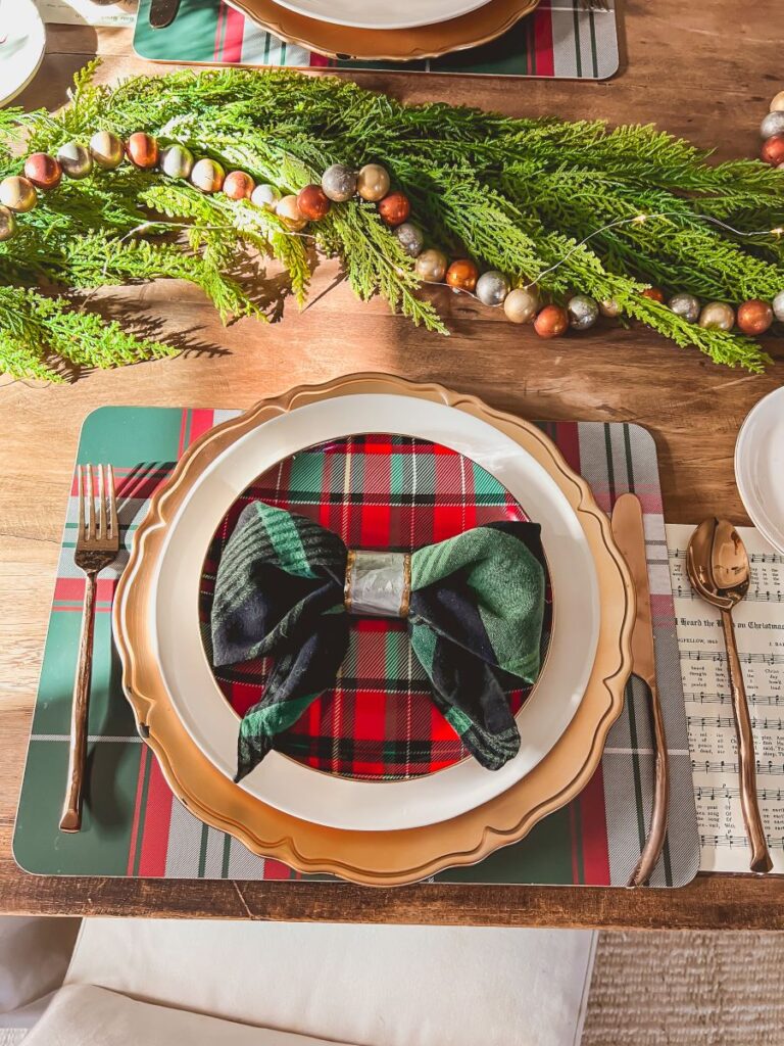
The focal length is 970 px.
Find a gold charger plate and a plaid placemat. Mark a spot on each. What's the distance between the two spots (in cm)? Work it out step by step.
Gold charger plate: pixel (409, 842), depth ~ 56.4 cm
Plaid placemat: pixel (202, 852), depth ~ 59.7 cm
Gap in the image plane ~ 12.8 cm
Depth gap = 59.7 - 56.4 = 3.3 cm
Total distance = sqrt(gap in the image plane**2 + depth gap**2) = sqrt(12.8**2 + 3.3**2) = 13.2 cm
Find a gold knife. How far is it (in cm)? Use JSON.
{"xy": [646, 672], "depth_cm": 63.1}
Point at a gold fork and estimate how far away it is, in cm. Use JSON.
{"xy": [91, 562], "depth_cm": 63.9}
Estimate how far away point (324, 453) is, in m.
0.63
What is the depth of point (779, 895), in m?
0.60
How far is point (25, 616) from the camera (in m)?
0.64
